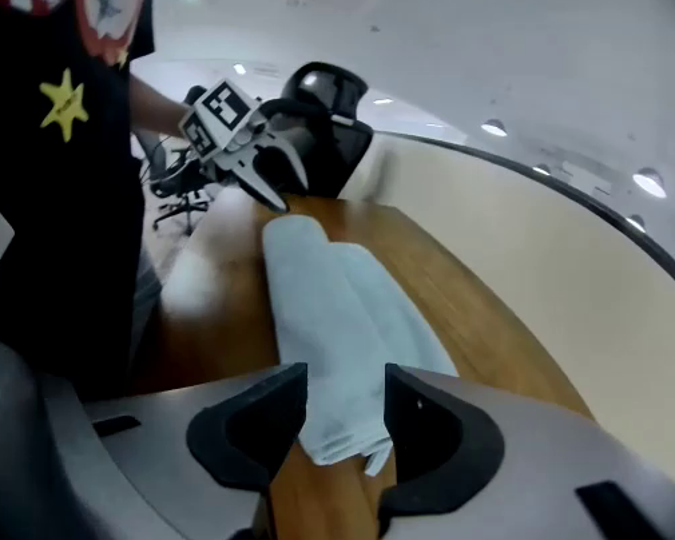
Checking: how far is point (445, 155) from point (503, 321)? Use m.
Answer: 0.490 meters
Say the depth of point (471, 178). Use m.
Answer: 0.443 meters
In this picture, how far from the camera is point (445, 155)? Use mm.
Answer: 516 millimeters
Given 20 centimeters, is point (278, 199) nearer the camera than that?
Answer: no
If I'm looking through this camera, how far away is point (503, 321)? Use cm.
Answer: 31.3 centimeters
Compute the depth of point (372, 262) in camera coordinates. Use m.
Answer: 0.347 meters
